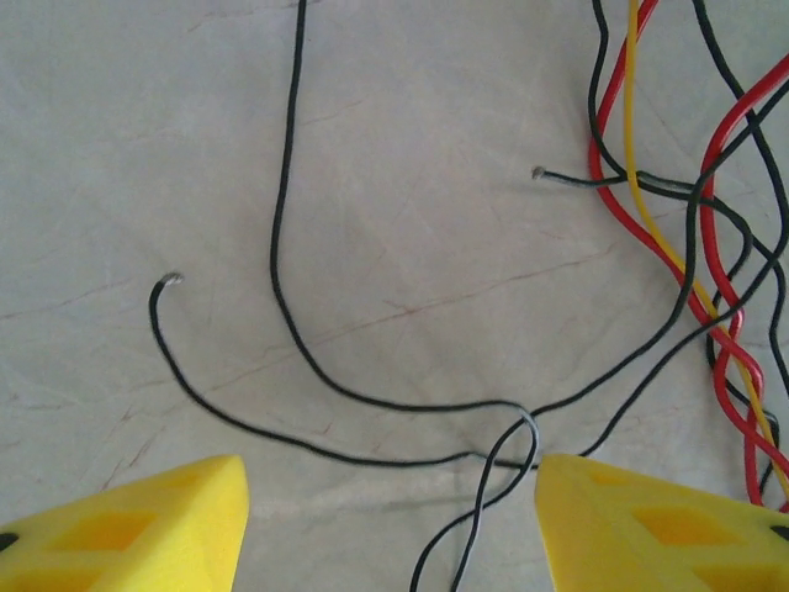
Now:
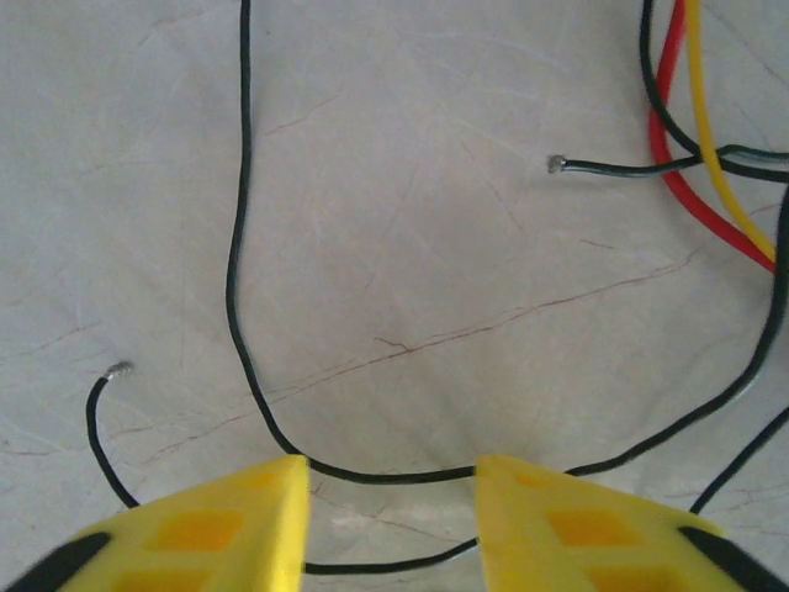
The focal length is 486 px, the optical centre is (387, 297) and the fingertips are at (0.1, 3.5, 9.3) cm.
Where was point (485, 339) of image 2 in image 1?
[467, 304]
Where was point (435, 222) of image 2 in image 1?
[436, 210]
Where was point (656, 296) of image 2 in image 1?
[588, 275]
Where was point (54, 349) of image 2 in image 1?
[78, 305]
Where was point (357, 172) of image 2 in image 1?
[377, 164]
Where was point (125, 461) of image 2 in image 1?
[144, 412]
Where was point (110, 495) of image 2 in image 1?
[126, 444]
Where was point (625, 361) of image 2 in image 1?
[565, 323]
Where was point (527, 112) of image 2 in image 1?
[508, 132]
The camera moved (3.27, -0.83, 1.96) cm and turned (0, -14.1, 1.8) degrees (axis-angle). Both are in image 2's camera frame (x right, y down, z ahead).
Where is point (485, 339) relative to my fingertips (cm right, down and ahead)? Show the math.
Match in image 1: (467, 304)
Lens distortion: small
With the camera's turn undone = (467, 304) rotated by (0, 14.1, -1.8) degrees = (598, 300)
Shift in x = 598 - 485 = 113 px
Pixels from centre = 598 - 387 = 211 px
Depth = (focal length * move right - pixels from centre * move ahead) / shift = (486 * 3.27 - 211 * 1.96) / 113 = (1589.22 - 413.56) / 113 = 1175.66 / 113 = 10.4 cm
Right of the camera = (x - centre x) * depth / focal length = (485 - 387) * 10.4 / 486 = 2.1 cm
Down from the camera = (y - centre y) * depth / focal length = (339 - 297) * 10.4 / 486 = 0.9 cm
From the fingertips = (right, down, depth) - fingertips = (2.1, 0.9, 10.4) - (0.1, 3.5, 9.3) = (2.0, -2.6, 1.1) cm
Would closing now pinch that exact spot? no
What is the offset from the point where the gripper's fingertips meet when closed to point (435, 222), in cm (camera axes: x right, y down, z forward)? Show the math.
Match in image 1: (436, 210)
Lens distortion: small
With the camera's turn undone = (436, 210) rotated by (0, 14.1, -1.8) degrees = (559, 201)
Shift in x = 559 - 435 = 124 px
Pixels from centre = 559 - 387 = 172 px
Depth = (focal length * move right - pixels from centre * move ahead) / shift = (486 * 3.27 - 172 * 1.96) / 124 = (1589.22 - 337.12) / 124 = 1252.1 / 124 = 10.1 cm
Right of the camera = (x - centre x) * depth / focal length = (435 - 387) * 10.1 / 486 = 1.0 cm
Down from the camera = (y - centre y) * depth / focal length = (222 - 297) * 10.1 / 486 = -1.6 cm
From the fingertips = (right, down, depth) - fingertips = (1.0, -1.6, 10.1) - (0.1, 3.5, 9.3) = (0.9, -5.1, 0.8) cm
Would closing now pinch that exact spot? no
